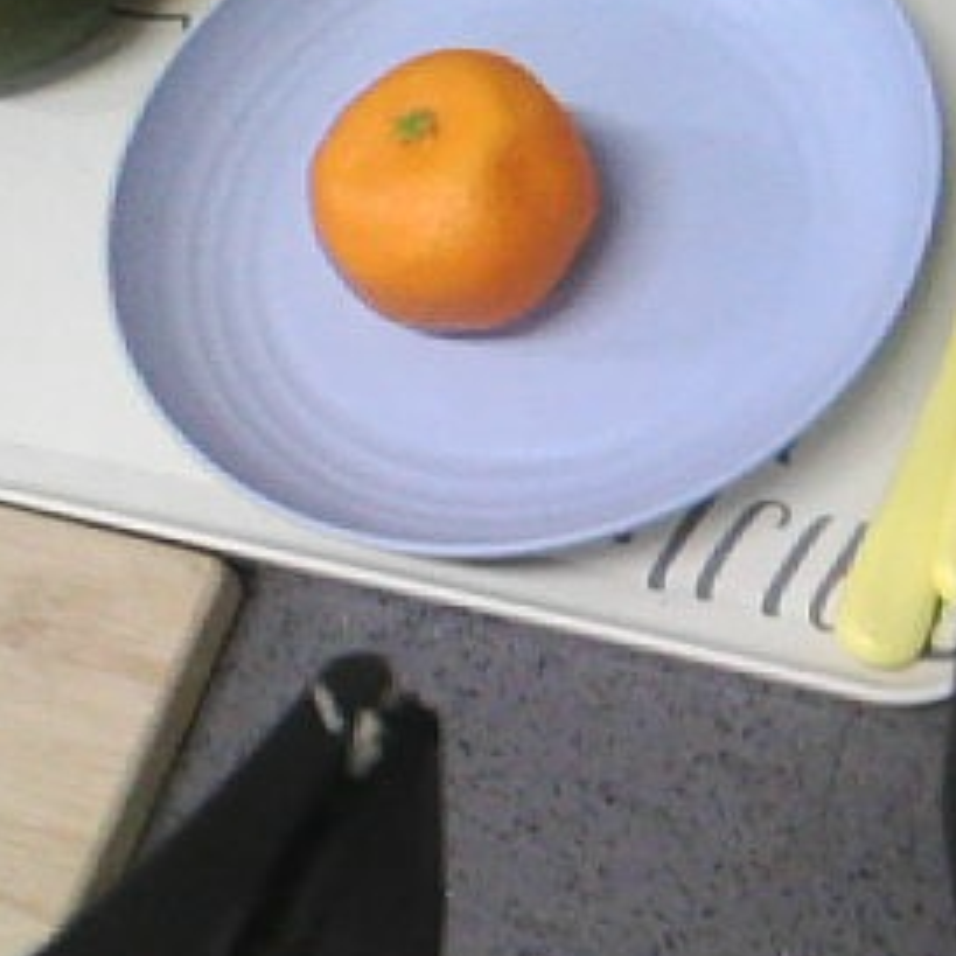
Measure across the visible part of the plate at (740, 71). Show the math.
Physical span ≈ 22.7 cm
Endpoints: (131, 354), (919, 51)
Span in pixels = √((919 − 131)² + (354 − 51)²) = 844 px
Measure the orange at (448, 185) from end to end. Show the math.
Physical span ≈ 7.1 cm
Endpoints: (357, 94), (552, 290)
Span in pixels = √((552 − 357)² + (290 − 94)²) = 276 px
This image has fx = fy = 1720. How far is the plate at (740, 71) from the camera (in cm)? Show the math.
Depth = focal length × physical span / span in pixels = 1720 × 22.7 / 844 = 46.3 cm
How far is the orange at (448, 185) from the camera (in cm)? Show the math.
Depth = focal length × physical span / span in pixels = 1720 × 7.1 / 276 = 44.2 cm
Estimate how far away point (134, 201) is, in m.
0.476
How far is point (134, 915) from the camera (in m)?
0.081
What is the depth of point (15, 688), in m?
0.426
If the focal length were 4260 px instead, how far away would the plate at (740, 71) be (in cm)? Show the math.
Depth = focal length × physical span / span in pixels = 4260 × 22.7 / 844 = 114.6 cm
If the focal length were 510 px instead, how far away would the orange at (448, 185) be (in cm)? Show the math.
Depth = focal length × physical span / span in pixels = 510 × 7.1 / 276 = 13.1 cm
